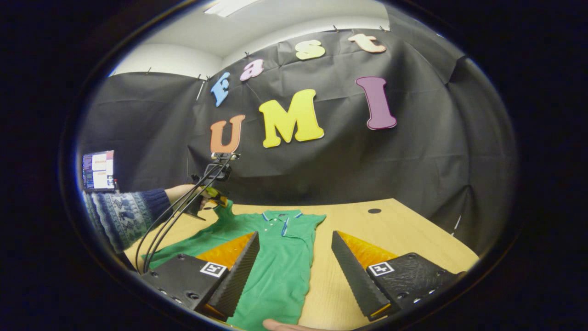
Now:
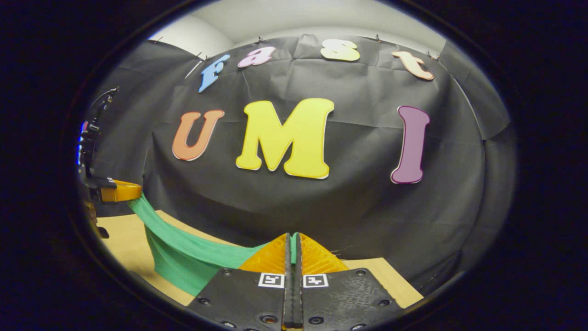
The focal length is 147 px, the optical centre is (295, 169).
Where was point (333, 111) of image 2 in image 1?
[315, 95]
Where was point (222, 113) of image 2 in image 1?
[243, 116]
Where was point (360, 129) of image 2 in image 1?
[336, 101]
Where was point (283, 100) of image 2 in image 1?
[283, 97]
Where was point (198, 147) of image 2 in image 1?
[233, 144]
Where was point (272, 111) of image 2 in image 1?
[278, 105]
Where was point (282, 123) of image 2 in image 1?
[286, 111]
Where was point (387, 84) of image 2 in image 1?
[349, 66]
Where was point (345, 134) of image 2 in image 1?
[327, 107]
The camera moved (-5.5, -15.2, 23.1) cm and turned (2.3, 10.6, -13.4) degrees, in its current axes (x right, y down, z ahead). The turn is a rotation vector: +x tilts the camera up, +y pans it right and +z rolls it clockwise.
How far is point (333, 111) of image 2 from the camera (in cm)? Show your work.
In image 1: (315, 95)
Lens distortion: too large to triangulate
Depth by eye ≈ 46.4 cm
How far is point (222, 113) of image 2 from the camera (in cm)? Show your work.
In image 1: (243, 116)
Lens distortion: too large to triangulate
Depth by eye ≈ 58.3 cm
